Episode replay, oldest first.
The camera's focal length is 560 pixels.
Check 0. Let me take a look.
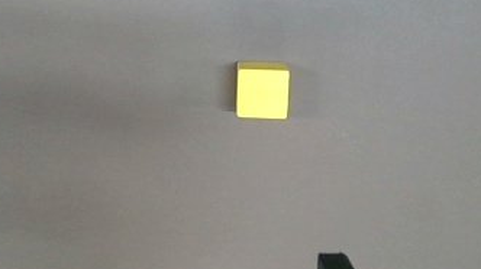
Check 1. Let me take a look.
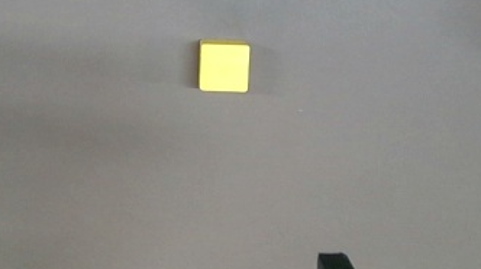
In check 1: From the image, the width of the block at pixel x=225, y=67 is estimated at 5.4 centimetres.
